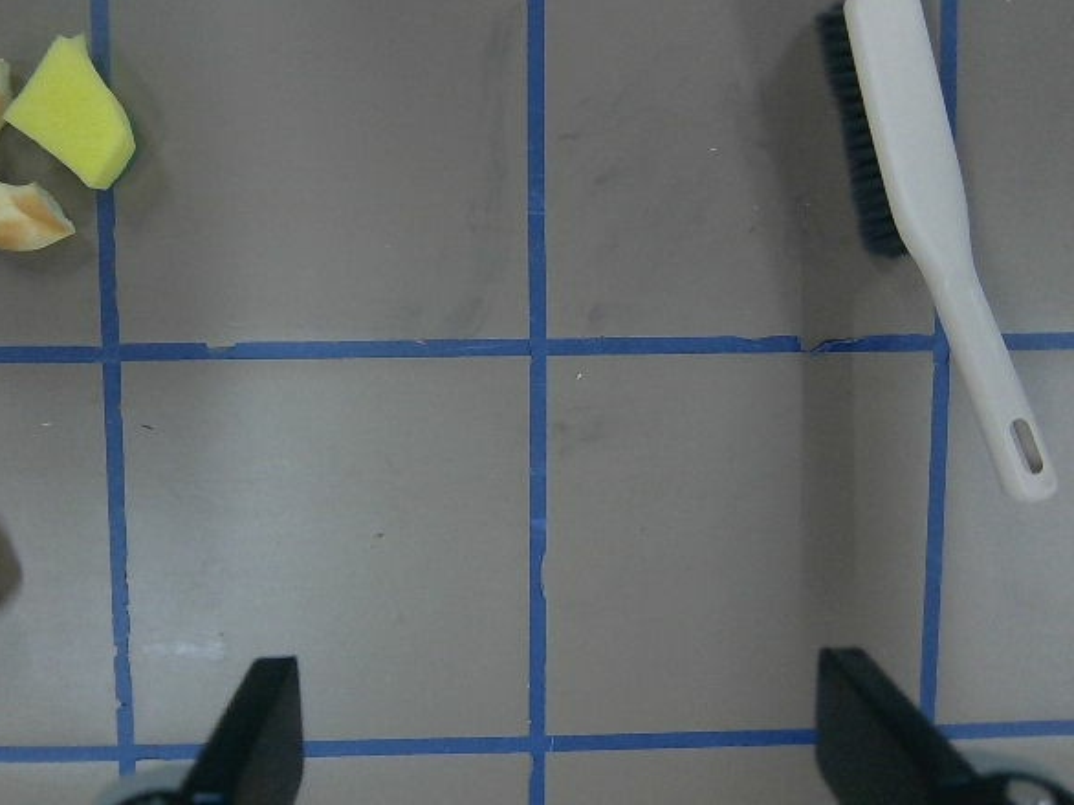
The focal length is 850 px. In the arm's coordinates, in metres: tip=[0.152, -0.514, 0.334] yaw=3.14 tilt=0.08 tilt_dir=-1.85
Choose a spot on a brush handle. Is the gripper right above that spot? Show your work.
Brush handle: at (1010, 430)
Going straight down, the gripper lands at: (502, 454)
Offset right in the picture ≈ 0.251 m
Offset up in the picture ≈ 0.017 m
Picture right, in the arm's axes = (cos(yaw), sin(yaw)) = (cos(3.14), sin(3.14)) = (-1.000, 0.002)
Picture up, in the arm's axes = (-sin(yaw), cos(yaw)) = (-0.002, -1.000)
Move = offset right · picture right + offset up · picture up = 0.251 · (-1.000, 0.002) + 0.017 · (-0.002, -1.000) = (-0.251, -0.016) m
New position = tip + move = (0.152, -0.514) + (-0.251, -0.016) = (-0.099, -0.530) m
Length of the move = √((-0.251)² + (-0.016)²) = 0.252 m
Lined up (within 0.02 m)? 0.252 ≥ 0.02, so no
